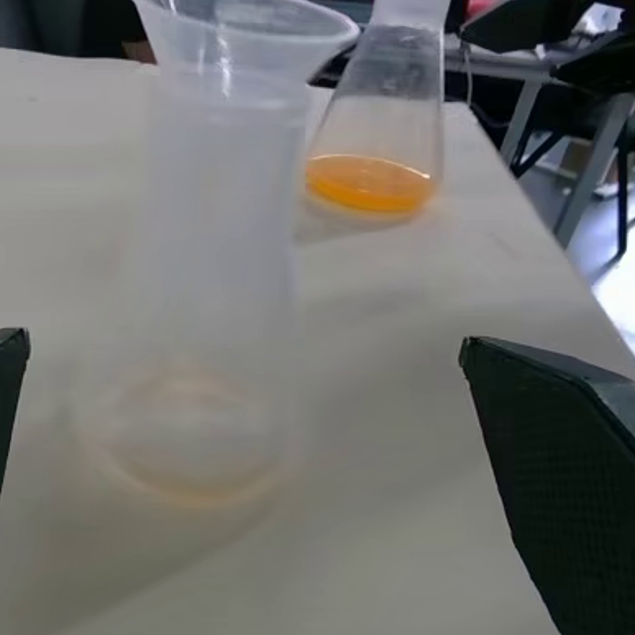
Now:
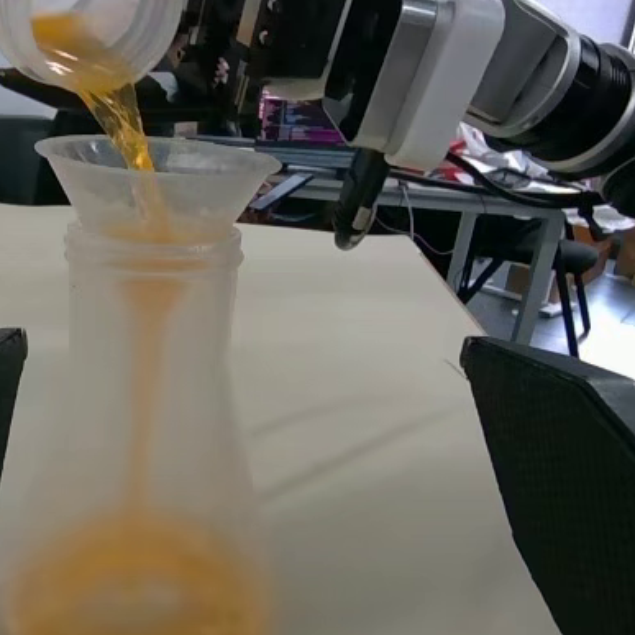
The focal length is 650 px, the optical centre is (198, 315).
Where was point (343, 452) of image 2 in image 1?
[385, 314]
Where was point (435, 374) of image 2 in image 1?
[481, 247]
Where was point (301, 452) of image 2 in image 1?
[345, 311]
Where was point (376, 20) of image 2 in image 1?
out of view
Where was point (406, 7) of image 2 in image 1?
out of view
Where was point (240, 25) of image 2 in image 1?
out of view
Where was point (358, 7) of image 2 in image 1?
out of view
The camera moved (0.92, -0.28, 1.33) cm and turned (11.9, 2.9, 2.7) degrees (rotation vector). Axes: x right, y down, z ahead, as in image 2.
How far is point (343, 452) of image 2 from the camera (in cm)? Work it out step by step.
In image 1: (385, 314)
Lens distortion: small
Without the rotation = (385, 314) rotated by (-11.9, -2.9, -2.7) degrees = (356, 442)
Disparity in x = 356 - 343 = 13 px
Pixels from centre = 356 - 198 = 158 px
Depth = (focal length × move right - pixels from centre × move ahead) / disparity = (650 × 0.92 - 158 × 1.33) / 13 = (598 - 210.14) / 13 = 387.86 / 13 = 29.8 cm
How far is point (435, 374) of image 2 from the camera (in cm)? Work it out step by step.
In image 1: (481, 247)
Lens distortion: small
Without the rotation = (481, 247) rotated by (-11.9, -2.9, -2.7) degrees = (442, 370)
Disparity in x = 442 - 435 = 7 px, too small to triangulate
Estimated depth ≈ 39.9 cm
